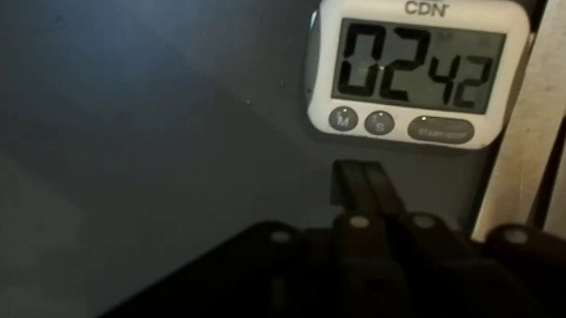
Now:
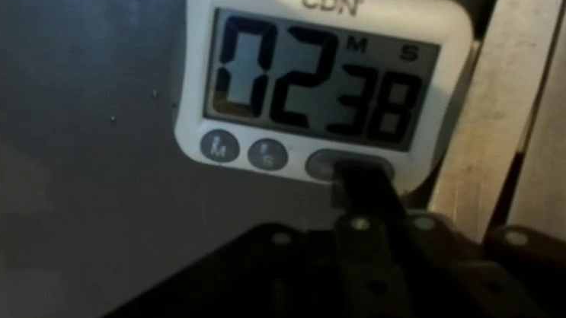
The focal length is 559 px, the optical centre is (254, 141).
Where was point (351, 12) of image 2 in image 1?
[440, 14]
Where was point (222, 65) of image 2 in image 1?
[345, 59]
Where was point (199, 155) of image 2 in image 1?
[327, 127]
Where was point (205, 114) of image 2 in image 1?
[332, 95]
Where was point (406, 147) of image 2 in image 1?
[483, 111]
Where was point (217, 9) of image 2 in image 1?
[343, 18]
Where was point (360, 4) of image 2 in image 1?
[447, 9]
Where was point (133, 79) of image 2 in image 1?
[267, 72]
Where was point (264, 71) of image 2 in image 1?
[376, 61]
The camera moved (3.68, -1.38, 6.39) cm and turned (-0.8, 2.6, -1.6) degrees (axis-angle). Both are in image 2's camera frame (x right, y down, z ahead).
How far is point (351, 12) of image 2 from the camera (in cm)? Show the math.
In image 1: (440, 14)
Lens distortion: small
Corrected for the turn = (440, 14) rotated by (0.8, -2.6, 1.6) degrees = (416, 12)
Shift in x = 416 - 351 = 65 px
Pixels from centre = 416 - 254 = 162 px
Depth = (focal length * move right - pixels from centre * move ahead) / shift = (559 * 3.68 - 162 * 6.39) / 65 = (2057.12 - 1035.18) / 65 = 1021.94 / 65 = 15.7 cm
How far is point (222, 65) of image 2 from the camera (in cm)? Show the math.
In image 1: (345, 59)
Lens distortion: small
Corrected for the turn = (345, 59) rotated by (0.8, -2.6, 1.6) degrees = (322, 54)
Shift in x = 322 - 222 = 100 px
Pixels from centre = 322 - 254 = 68 px
Depth = (focal length * move right - pixels from centre * move ahead) / shift = (559 * 3.68 - 68 * 6.39) / 100 = (2057.12 - 434.52) / 100 = 1622.6 / 100 = 16.2 cm
